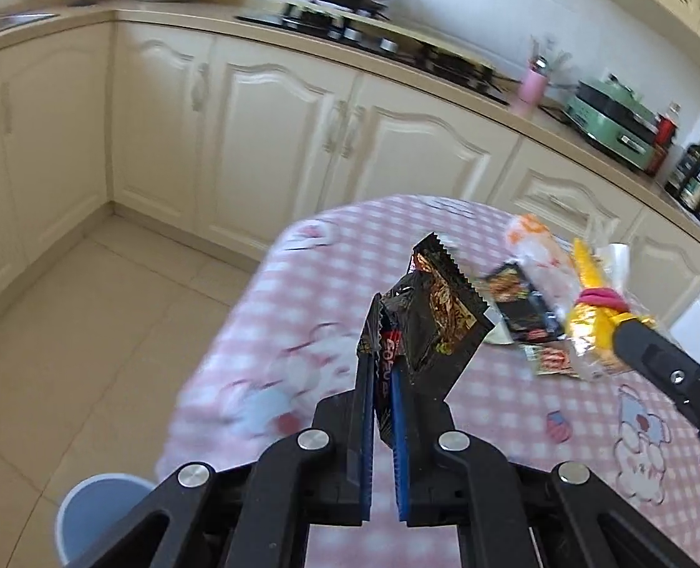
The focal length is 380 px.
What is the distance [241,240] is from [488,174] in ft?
2.556

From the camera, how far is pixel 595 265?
17.9 cm

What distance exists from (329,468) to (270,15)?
1.280m

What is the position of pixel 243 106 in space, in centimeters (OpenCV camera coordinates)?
(-29.1, -46.9, 92.5)

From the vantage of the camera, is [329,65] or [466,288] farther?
[329,65]

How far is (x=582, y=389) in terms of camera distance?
0.298 metres

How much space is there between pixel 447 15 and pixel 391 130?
664 millimetres

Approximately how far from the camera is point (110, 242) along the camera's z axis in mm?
1206

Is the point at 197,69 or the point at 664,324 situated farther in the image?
the point at 664,324

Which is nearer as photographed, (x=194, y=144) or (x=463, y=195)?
(x=463, y=195)

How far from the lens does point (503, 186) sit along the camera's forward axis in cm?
89.0

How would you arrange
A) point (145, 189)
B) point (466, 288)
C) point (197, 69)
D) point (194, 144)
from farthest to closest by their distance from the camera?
point (145, 189)
point (194, 144)
point (197, 69)
point (466, 288)

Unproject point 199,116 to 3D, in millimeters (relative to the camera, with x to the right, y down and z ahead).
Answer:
(-440, -471, 972)

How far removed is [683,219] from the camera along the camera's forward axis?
0.770 metres

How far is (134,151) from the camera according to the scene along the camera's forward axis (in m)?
1.098

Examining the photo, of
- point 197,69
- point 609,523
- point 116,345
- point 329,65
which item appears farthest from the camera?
point 116,345

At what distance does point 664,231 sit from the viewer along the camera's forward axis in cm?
81.3

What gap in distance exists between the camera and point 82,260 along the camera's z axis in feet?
3.629

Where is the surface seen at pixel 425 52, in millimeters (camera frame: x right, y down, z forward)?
(216, -696, 995)

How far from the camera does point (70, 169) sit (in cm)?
96.6

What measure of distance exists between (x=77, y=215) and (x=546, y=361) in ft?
4.638

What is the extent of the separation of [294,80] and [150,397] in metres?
0.881

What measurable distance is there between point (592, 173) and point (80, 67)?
57.15 inches
